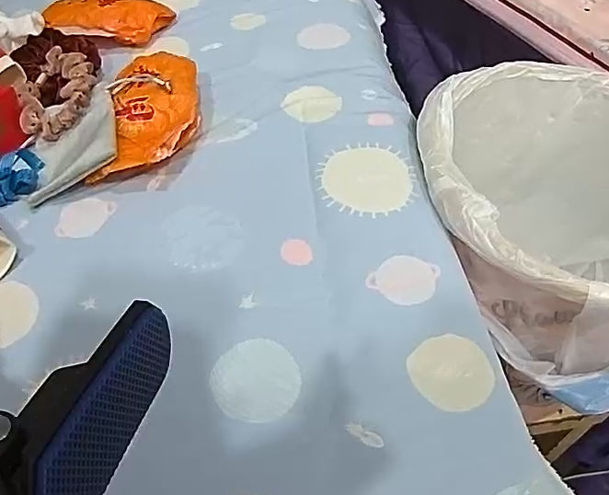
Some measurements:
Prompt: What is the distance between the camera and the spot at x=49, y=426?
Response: 3.1 in

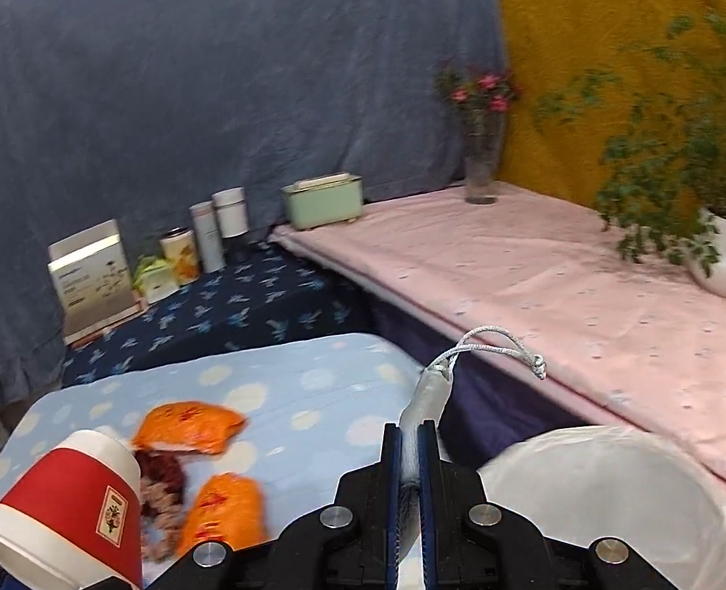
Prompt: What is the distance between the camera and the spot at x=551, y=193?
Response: 44.1 in

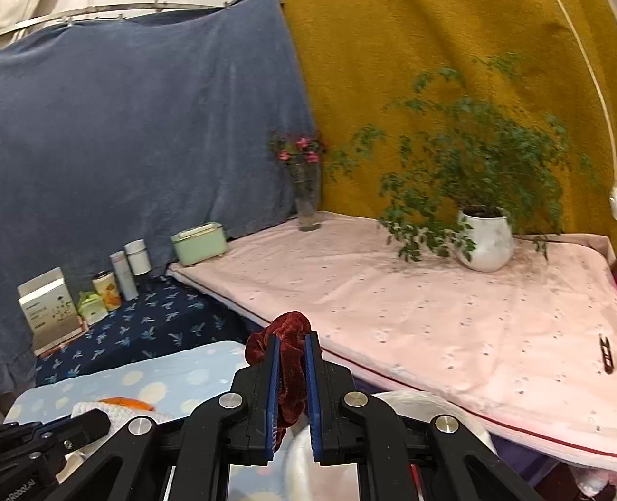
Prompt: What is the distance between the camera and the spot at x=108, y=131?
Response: 32.9 in

